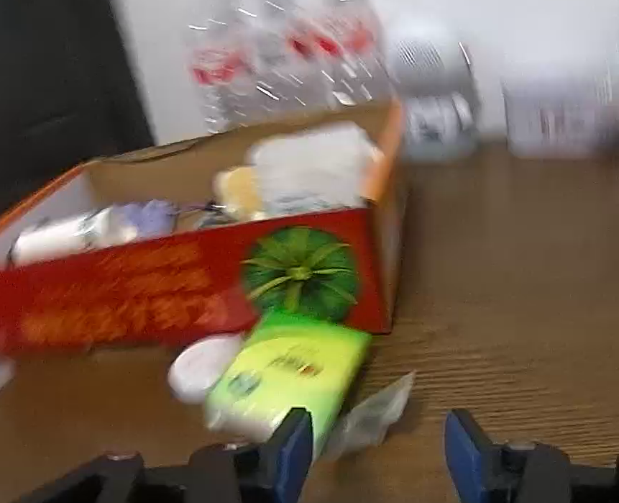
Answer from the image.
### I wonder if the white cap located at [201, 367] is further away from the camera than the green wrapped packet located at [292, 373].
yes

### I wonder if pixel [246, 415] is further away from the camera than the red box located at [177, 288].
no

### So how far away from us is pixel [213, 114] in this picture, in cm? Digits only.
56.0

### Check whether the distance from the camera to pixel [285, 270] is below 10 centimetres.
no

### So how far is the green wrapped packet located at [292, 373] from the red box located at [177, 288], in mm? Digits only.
92

